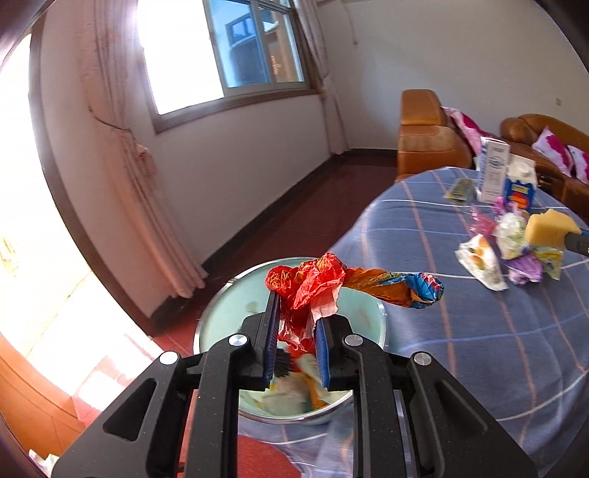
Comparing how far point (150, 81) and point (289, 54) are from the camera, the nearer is point (150, 81).
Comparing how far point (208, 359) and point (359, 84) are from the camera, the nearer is point (208, 359).
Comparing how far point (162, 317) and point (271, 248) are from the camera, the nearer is point (162, 317).
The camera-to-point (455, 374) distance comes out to 131 millimetres.
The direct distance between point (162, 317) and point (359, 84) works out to 2799 millimetres.
